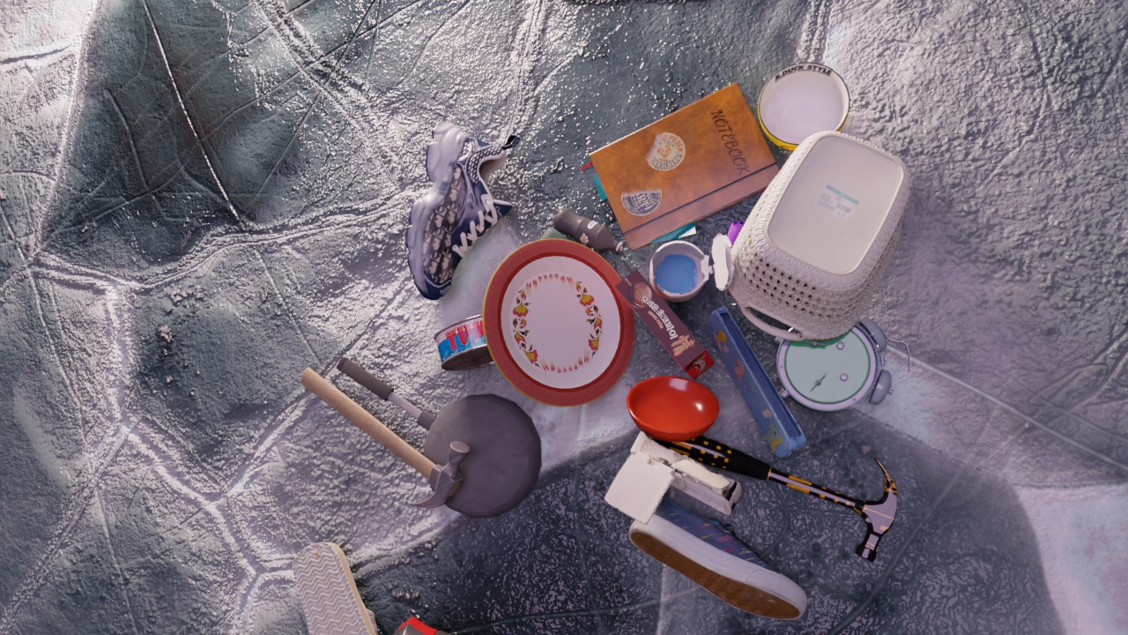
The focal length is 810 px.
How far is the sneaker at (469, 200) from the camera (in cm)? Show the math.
Opposite edges: (478, 138), (437, 299)
Actual span parallel to the image plane ≈ 24.5 cm
Apparent span = √((478 - 437)² + (299 - 138)²) = 166 px
Distance from the camera = focal length · actual span / apparent span = 810 · 24.5 / 166 = 119.5 cm
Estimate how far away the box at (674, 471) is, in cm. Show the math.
Opposite edges: (625, 460), (729, 515)
Actual span parallel to the image plane ≈ 14.6 cm
Apparent span = √((729 - 625)² + (515 - 460)²) = 118 px
Distance from the camera = focal length · actual span / apparent span = 810 · 14.6 / 118 = 100.2 cm
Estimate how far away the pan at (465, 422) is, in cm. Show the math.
Opposite edges: (340, 371), (531, 419)
Actual span parallel to the image plane ≈ 28.7 cm
Apparent span = √((531 - 340)² + (419 - 371)²) = 197 px
Distance from the camera = focal length · actual span / apparent span = 810 · 28.7 / 197 = 118.0 cm
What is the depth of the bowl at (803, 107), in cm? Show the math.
Opposite edges: (759, 123), (845, 84)
Actual span parallel to the image plane ≈ 12.9 cm
Apparent span = √((845 - 759)² + (123 - 84)²) = 94 px
Distance from the camera = focal length · actual span / apparent span = 810 · 12.9 / 94 = 111.2 cm
